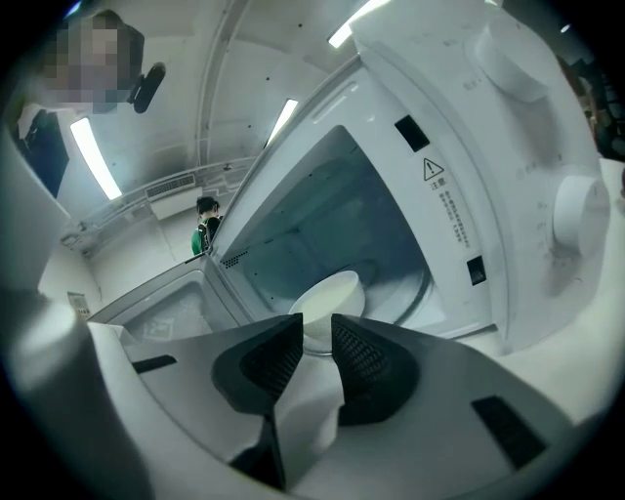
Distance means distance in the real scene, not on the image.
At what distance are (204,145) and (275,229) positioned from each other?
321.4 cm

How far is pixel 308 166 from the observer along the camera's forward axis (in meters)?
0.120

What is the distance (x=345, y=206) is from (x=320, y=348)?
29.8 centimetres

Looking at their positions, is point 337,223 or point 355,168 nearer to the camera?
point 355,168

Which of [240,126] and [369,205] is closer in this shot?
[369,205]

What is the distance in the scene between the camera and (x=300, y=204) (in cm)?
31.5

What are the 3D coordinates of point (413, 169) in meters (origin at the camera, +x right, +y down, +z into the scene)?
(0.059, -0.045, 0.073)

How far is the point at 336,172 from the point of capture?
25.1 centimetres

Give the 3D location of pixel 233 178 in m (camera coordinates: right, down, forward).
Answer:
(-1.918, -1.559, 3.030)

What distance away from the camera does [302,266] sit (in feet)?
1.353

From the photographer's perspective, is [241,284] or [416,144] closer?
[416,144]

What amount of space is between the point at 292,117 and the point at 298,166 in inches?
1.55

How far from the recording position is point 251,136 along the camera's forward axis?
2.738m

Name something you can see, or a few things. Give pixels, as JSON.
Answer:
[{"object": "bowl", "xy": [332, 294]}]

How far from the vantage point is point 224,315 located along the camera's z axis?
0.215 m

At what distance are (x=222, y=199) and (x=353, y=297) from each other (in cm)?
384.1

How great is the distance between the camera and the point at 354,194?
1.068 feet

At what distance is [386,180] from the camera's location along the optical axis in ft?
0.274
